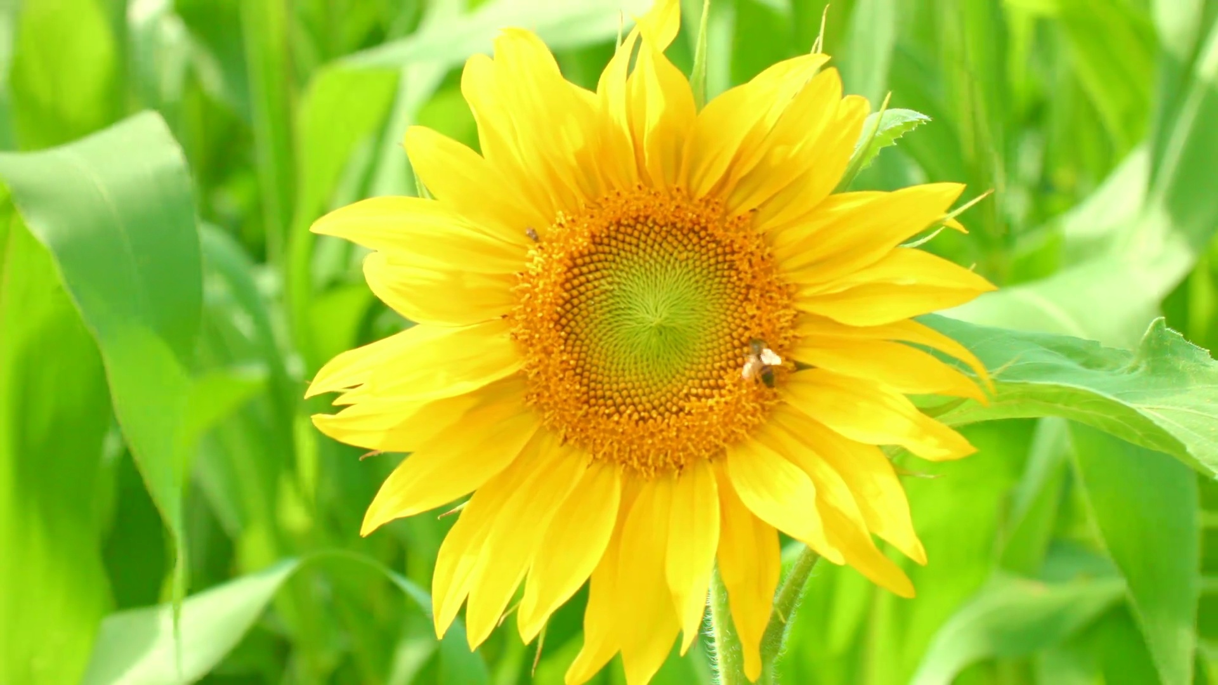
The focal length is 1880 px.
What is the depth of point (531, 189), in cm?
45.2
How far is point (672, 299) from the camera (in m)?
0.47
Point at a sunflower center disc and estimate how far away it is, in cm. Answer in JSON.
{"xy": [651, 328], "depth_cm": 46.5}
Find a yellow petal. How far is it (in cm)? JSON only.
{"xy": [746, 572], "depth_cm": 42.5}
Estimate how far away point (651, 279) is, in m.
0.47
